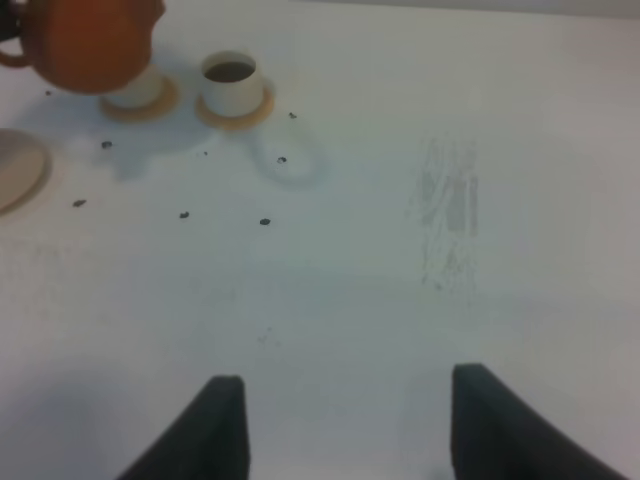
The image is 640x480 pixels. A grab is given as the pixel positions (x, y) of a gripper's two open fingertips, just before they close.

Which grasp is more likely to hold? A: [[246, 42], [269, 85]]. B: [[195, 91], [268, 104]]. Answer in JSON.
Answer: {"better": "B", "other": "finger_hits_object"}

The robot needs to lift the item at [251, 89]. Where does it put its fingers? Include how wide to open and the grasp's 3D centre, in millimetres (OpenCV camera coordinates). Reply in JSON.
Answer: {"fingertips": [[190, 100], [273, 88]], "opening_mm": 76, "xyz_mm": [-78, -138, 555]}

